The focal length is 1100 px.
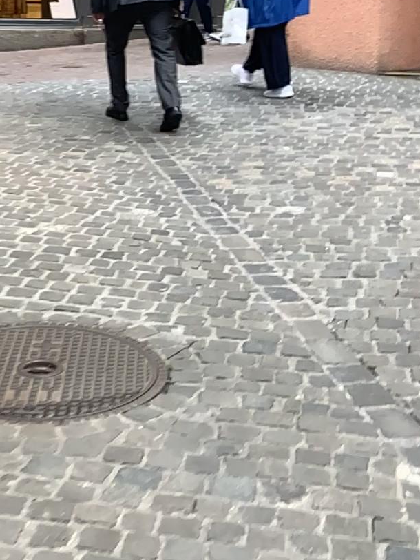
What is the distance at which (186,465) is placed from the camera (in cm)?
274

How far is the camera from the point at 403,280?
13.7ft

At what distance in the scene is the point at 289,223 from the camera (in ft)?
15.9

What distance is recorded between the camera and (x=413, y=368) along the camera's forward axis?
3.40m

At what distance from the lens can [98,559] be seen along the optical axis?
7.58ft

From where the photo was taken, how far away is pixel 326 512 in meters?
2.56

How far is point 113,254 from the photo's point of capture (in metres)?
4.34

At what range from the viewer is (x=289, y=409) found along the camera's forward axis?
10.2 feet

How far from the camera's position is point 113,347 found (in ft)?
11.3

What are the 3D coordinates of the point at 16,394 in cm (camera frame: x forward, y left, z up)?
(308, 54, -32)
